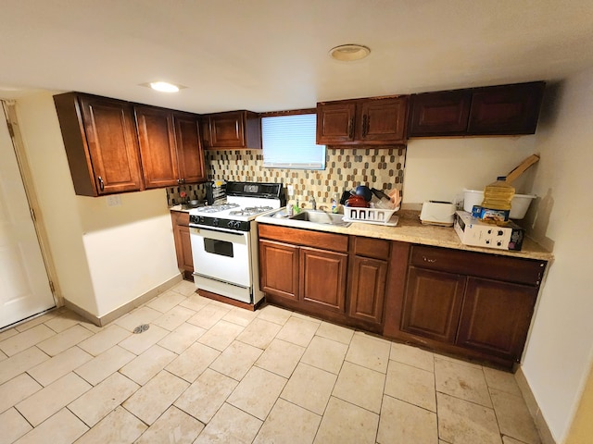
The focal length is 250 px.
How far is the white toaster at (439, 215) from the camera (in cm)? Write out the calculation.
Opposite edges: (420, 213), (454, 213)
Physical size: about 28.4 cm
Size in pixels = 454 - 420 = 34 px
Depth = focal length * physical size / size in pixels = 250 * 28.4 / 34 = 208.8 cm
